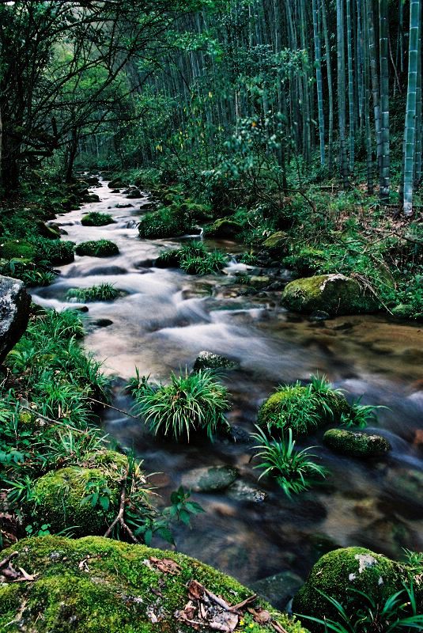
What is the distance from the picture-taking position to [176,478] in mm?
3475

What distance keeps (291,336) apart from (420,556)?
12.7ft

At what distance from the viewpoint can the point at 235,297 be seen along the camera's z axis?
787 cm

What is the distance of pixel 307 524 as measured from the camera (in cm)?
304

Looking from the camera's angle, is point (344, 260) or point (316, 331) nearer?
point (316, 331)

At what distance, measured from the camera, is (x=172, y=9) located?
8.84m

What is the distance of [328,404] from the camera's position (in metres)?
4.21

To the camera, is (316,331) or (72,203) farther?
(72,203)

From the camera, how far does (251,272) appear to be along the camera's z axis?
9.05m

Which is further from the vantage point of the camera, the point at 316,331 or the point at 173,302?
the point at 173,302

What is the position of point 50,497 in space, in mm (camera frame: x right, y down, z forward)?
(-967, 1083, 2465)

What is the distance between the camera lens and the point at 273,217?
10.9 meters

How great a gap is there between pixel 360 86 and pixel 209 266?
10.2 meters

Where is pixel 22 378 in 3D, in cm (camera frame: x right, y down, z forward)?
(-186, 61, 405)

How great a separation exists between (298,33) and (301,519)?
18571 millimetres

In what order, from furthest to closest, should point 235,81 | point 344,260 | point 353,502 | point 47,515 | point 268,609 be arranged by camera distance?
point 235,81, point 344,260, point 353,502, point 47,515, point 268,609

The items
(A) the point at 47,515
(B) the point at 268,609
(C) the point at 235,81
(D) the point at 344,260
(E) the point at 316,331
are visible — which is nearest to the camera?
(B) the point at 268,609

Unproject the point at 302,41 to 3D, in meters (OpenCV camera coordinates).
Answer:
(3.10, -9.37, 14.03)

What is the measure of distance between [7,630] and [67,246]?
9.37 m

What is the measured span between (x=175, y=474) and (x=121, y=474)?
33.1 inches

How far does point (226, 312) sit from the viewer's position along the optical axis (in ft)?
23.9

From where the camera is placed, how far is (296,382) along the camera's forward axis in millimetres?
4914

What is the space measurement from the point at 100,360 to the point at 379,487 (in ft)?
11.4
